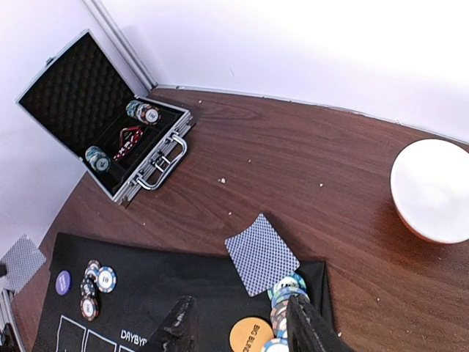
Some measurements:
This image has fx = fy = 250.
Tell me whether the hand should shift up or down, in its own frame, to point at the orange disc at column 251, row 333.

down

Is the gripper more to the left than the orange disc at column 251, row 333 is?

Yes

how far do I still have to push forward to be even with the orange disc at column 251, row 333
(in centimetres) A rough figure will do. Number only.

8

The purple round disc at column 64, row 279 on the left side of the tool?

Yes

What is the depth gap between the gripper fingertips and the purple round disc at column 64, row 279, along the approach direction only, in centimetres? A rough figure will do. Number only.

18

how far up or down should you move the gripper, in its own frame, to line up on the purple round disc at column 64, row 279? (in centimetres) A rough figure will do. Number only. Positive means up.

-23

